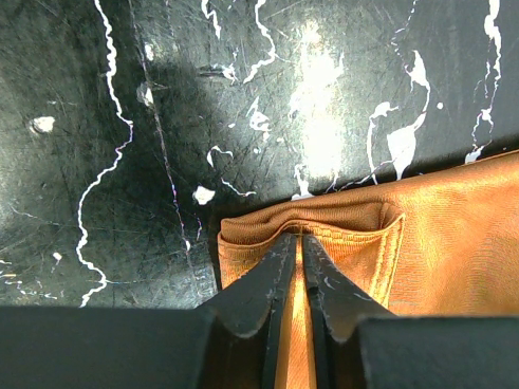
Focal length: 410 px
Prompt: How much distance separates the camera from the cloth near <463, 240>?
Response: The cloth near <463, 240> sits about 20 centimeters away.

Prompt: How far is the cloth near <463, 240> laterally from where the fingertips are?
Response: Best guess: 8 centimeters right.

